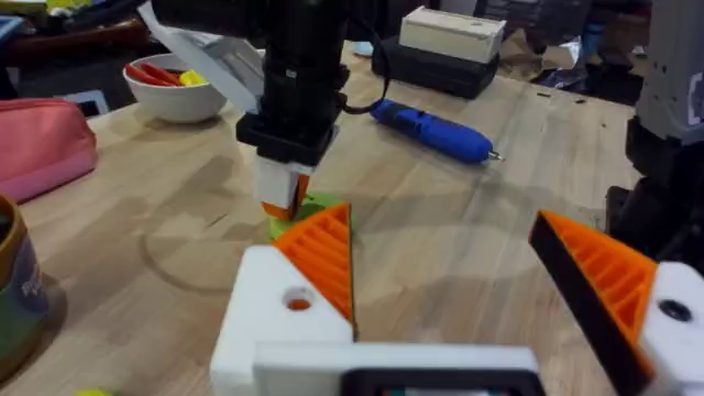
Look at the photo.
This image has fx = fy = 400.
What distance is the white bowl seen at (x=188, y=94) from the camera at? From the lens, the white bowl seen at (x=188, y=94) is about 21 in away.
Tell me how far it is between the white bowl seen at (x=188, y=94) and the point at (x=99, y=304). A straight line from the white bowl seen at (x=188, y=94) to the point at (x=99, y=304) would be 12 in long.
Of the point at (x=99, y=304) and the point at (x=406, y=54), which sits deeper in the scene? Out of the point at (x=99, y=304) and the point at (x=406, y=54), the one further from the camera is the point at (x=406, y=54).
Report the depth value at the point at (x=58, y=41). The point at (x=58, y=41) sits 48 in from the camera.
What distance is the point at (x=117, y=66) from the camera at? The distance between the lens and the point at (x=117, y=66) is 122 in.
What's the distance from my viewpoint to the point at (x=154, y=194)? The point at (x=154, y=194) sits 18 in from the camera.
what depth is the point at (x=640, y=218) at In this image, the depth of the point at (x=640, y=218) is roughly 16 in.
